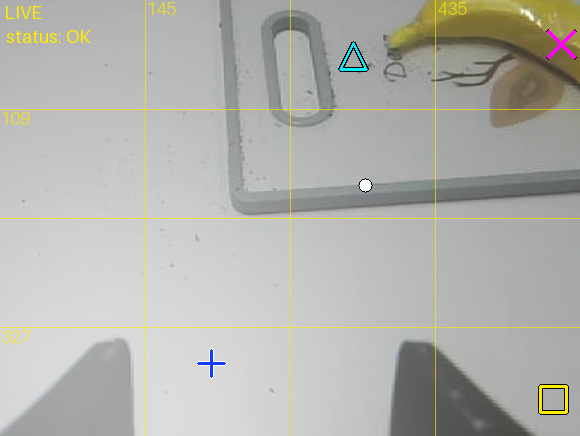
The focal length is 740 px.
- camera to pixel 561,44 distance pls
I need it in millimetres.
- 446 millimeters
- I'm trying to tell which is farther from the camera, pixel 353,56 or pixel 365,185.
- pixel 353,56
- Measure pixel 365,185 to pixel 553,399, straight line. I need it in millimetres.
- 147 millimeters
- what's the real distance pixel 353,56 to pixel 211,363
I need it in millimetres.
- 232 millimeters
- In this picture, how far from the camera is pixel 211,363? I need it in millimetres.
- 361 millimeters
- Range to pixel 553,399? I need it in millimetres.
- 344 millimeters
